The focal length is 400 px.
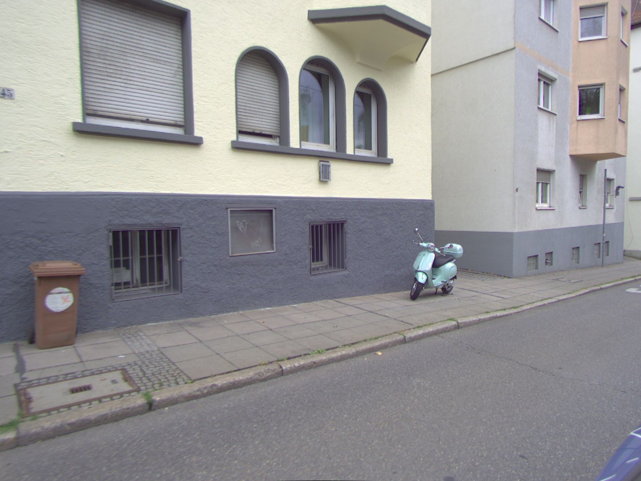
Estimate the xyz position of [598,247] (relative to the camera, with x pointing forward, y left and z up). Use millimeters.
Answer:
(17757, -12462, -323)

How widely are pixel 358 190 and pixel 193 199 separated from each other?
3539 millimetres

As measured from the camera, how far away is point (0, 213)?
4.46 metres

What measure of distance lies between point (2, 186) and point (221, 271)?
284 centimetres

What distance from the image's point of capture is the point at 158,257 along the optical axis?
20.8 feet

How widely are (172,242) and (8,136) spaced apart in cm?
236

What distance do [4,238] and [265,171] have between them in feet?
11.9

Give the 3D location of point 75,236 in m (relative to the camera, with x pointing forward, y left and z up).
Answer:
(4.92, 3.02, 0.04)

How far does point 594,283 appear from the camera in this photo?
11.6 meters

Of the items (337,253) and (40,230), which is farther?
(337,253)

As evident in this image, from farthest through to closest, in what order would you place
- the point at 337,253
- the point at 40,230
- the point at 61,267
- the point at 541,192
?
1. the point at 541,192
2. the point at 337,253
3. the point at 40,230
4. the point at 61,267

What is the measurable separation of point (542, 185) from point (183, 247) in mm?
12994

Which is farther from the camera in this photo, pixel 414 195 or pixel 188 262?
pixel 414 195

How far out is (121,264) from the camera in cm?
541

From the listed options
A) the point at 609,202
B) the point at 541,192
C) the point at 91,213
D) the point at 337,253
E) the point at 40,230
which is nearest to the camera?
the point at 40,230

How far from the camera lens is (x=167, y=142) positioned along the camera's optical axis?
571 centimetres

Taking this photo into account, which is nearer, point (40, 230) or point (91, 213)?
point (40, 230)

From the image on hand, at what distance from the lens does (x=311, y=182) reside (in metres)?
7.40

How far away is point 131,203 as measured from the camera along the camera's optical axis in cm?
532

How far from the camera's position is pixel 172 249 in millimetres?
6156

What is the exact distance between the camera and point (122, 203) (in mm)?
5238

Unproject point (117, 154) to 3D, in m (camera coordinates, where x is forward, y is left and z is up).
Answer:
(5.30, 2.70, 1.10)

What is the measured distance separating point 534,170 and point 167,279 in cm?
1205
